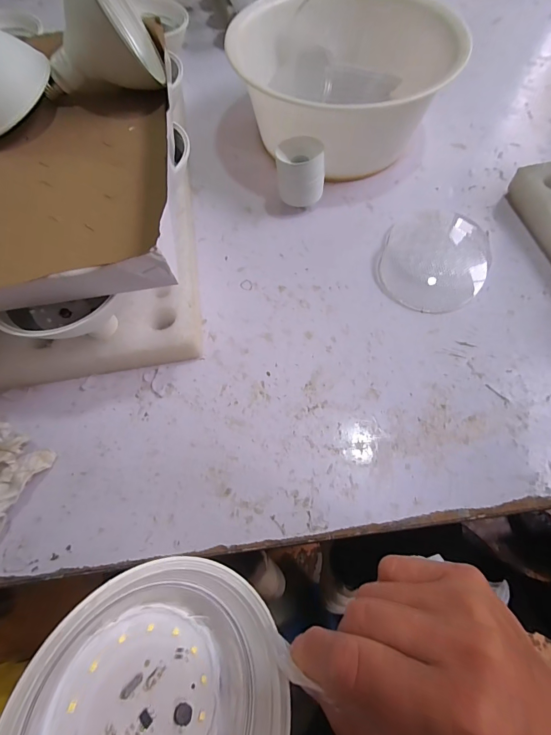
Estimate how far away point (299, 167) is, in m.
0.421
